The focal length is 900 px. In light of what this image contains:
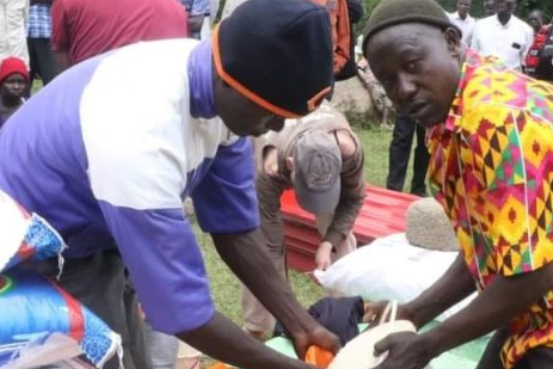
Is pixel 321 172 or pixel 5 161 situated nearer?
pixel 5 161

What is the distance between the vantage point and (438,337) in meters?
2.02

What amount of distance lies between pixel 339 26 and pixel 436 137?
5504 millimetres

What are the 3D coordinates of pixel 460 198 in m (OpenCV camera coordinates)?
(0.41, 0.03, 1.98)

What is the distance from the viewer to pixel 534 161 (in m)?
1.73

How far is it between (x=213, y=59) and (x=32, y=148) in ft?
1.58

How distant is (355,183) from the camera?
4.07 m

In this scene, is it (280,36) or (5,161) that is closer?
(280,36)

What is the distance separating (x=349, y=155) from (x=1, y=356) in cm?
232

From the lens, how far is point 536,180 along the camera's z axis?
174cm

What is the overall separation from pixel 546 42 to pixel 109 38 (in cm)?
407

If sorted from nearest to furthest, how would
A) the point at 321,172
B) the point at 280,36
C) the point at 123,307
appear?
the point at 280,36
the point at 123,307
the point at 321,172

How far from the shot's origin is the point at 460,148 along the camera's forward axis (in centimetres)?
183

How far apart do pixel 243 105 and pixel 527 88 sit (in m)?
0.59

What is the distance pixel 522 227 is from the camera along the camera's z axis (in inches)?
68.6

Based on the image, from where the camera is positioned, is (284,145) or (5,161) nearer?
(5,161)

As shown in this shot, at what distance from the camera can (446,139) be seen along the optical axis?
1.89m

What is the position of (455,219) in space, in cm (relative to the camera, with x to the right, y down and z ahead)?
(41, 8, 206)

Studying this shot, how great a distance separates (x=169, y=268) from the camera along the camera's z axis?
1.78 metres

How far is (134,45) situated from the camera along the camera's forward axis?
208 cm

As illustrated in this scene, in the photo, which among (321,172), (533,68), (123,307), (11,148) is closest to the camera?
(11,148)

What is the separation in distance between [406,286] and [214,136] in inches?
68.2

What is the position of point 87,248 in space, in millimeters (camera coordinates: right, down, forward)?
(-455, 156, 2198)
